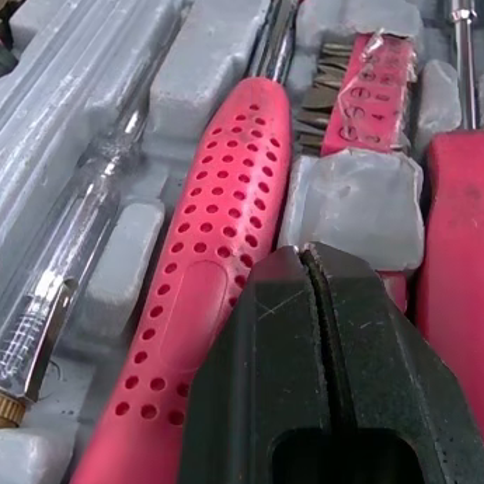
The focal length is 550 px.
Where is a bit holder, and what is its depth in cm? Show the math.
Location: (371, 97)
Opposite edges: (307, 93), (410, 93)
Apparent span = 410 − 307 = 103 px
Physical span ≈ 2.6 cm
Distance from the camera = focal length × physical span ÷ apparent span = 550 × 2.6 ÷ 103 = 13.9 cm
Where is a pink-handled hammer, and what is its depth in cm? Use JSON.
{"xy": [209, 264], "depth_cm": 10.5}
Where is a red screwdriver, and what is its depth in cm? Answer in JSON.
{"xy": [480, 279], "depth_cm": 10.4}
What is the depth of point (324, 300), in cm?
7.6
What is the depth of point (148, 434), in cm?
8.3
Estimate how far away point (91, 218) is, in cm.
11.5
